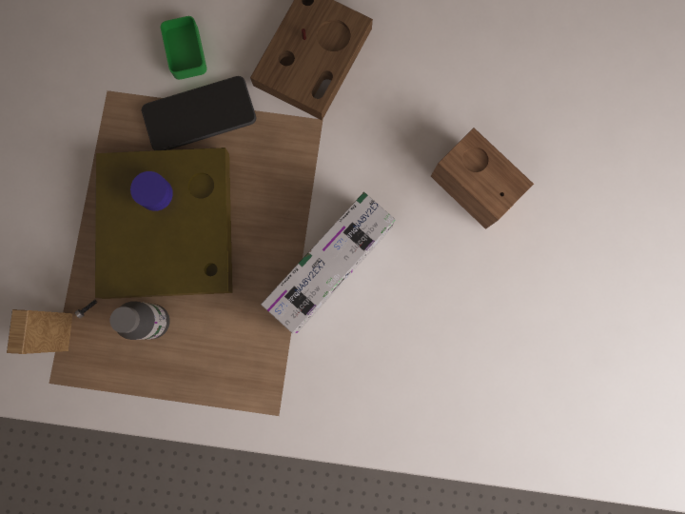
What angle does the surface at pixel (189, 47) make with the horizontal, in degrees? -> 0 deg
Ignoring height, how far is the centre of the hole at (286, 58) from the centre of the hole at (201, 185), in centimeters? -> 21.1 centimeters
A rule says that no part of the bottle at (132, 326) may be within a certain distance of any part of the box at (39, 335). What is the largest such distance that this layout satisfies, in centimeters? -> 8.4 centimeters
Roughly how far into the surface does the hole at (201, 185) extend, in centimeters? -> 0.6 centimeters
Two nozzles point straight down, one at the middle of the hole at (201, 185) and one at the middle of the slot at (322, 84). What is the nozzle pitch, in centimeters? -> 21.4 centimeters
